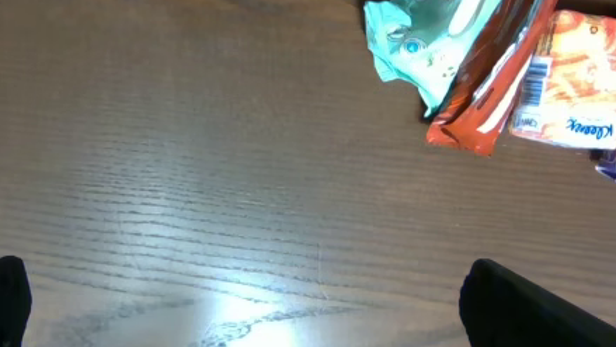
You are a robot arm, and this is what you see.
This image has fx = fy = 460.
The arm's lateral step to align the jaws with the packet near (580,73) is 18.8 cm right.
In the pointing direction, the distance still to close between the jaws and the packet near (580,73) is 16.6 cm.
